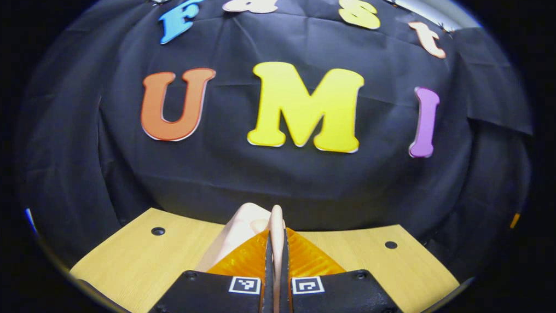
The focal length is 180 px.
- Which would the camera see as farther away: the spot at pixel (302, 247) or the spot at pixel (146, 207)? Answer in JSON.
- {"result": "spot at pixel (146, 207)"}
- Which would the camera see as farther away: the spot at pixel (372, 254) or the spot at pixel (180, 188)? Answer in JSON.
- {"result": "spot at pixel (180, 188)"}
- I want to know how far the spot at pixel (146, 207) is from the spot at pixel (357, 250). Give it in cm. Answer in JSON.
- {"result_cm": 81.7}
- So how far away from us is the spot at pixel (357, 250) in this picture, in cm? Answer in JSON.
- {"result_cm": 43.5}
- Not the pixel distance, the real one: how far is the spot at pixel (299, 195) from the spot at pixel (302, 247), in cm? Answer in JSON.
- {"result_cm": 41.0}
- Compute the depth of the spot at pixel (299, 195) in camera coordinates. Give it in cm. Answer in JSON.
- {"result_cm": 50.7}
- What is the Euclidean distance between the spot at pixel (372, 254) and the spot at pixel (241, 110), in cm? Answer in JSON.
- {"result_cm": 64.2}
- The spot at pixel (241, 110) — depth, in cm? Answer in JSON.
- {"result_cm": 47.1}
